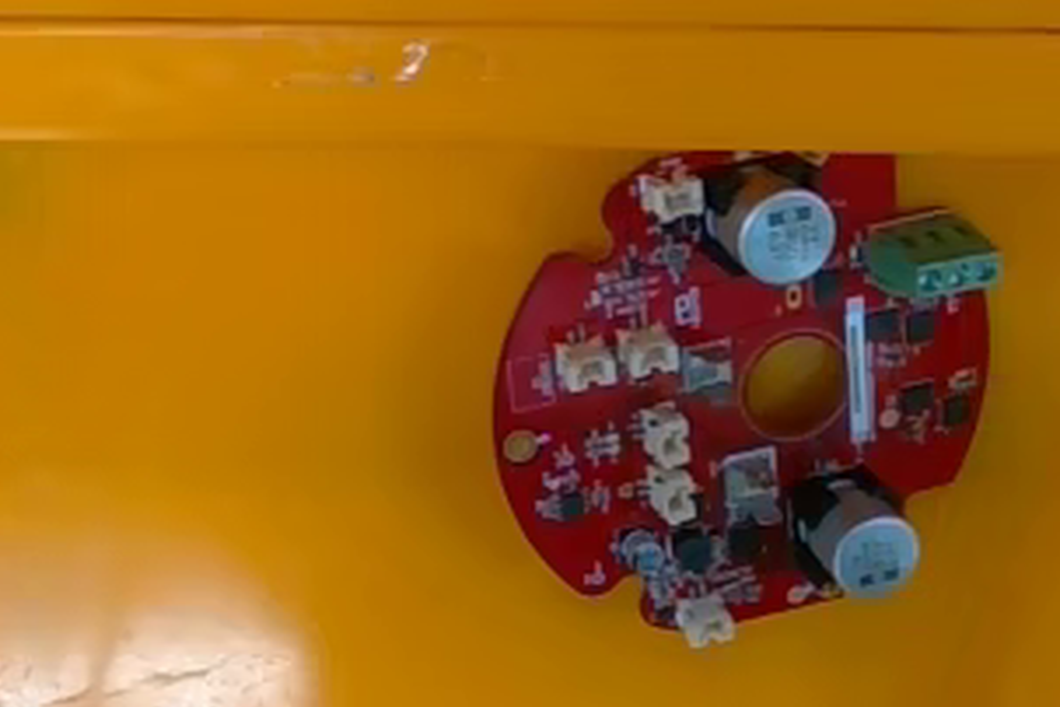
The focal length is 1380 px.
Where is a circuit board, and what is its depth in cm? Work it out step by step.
Pixel: (620, 414)
Endpoints: (552, 565), (866, 251)
Apparent size = √((866 − 552)² + (565 − 251)²) = 444 px
True size ≈ 7.7 cm
Distance = focal length × true size / apparent size = 1380 × 7.7 / 444 = 23.9 cm
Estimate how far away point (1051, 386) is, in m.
0.250
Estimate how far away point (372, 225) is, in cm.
23.7
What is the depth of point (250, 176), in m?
0.234
